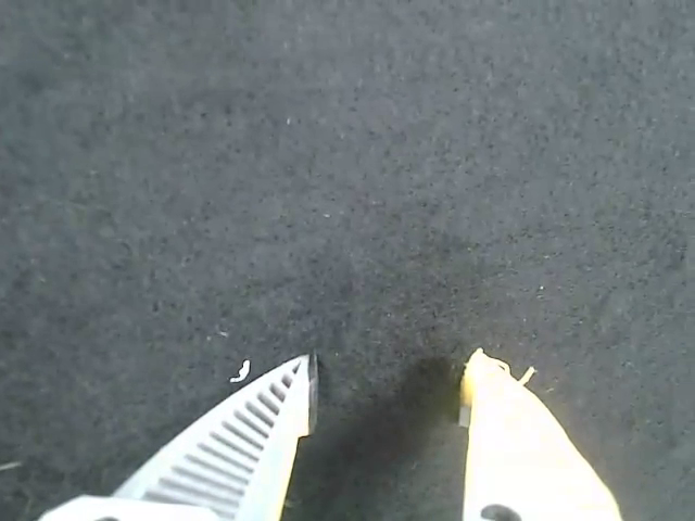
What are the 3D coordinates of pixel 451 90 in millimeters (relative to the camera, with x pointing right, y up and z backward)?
(25, 37, -110)

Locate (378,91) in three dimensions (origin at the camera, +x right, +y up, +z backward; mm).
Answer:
(9, 35, -105)

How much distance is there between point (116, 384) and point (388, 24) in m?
0.093

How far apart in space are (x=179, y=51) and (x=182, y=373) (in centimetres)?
6.5

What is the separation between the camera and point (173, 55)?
9.3 cm

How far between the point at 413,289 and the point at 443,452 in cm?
4.7

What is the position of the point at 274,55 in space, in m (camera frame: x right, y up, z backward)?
(-0.012, 0.039, -0.098)

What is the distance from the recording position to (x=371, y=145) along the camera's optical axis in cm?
10.7

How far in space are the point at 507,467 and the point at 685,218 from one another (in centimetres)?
10.0

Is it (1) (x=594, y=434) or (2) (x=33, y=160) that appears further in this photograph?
(1) (x=594, y=434)

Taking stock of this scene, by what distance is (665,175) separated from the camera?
0.133 m

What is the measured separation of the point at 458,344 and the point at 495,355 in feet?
0.039

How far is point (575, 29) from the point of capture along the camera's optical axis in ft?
0.375

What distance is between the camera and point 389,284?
4.55 inches

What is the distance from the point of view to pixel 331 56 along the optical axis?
3.98 inches

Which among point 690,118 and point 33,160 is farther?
point 690,118

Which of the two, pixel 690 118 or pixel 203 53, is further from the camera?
pixel 690 118

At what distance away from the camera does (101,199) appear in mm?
94

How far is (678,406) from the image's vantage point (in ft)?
0.500

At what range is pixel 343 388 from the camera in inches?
4.64
